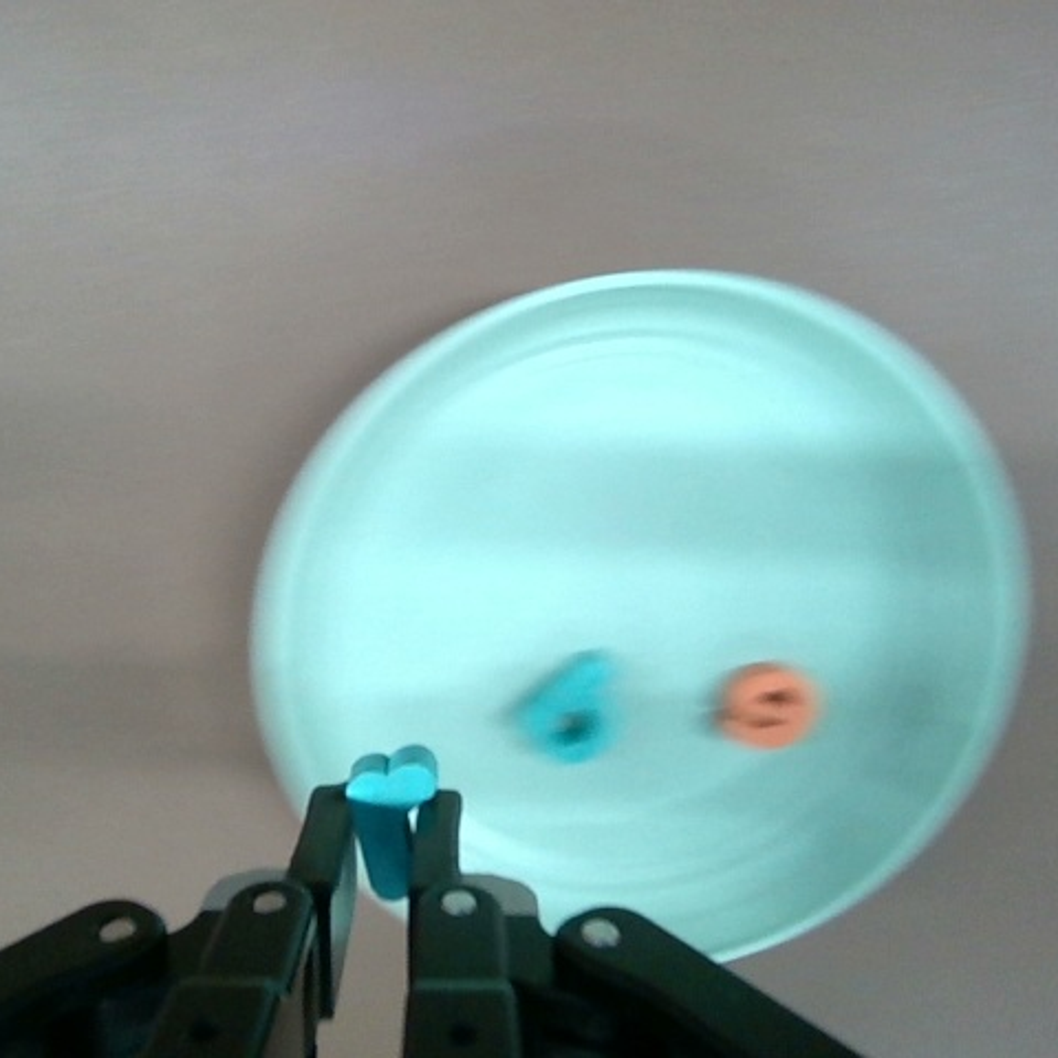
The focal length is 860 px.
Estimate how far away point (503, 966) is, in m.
0.105
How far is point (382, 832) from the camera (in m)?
0.148
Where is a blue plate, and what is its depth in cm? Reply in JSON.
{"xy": [693, 474], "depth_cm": 23.4}
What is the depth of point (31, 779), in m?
0.263
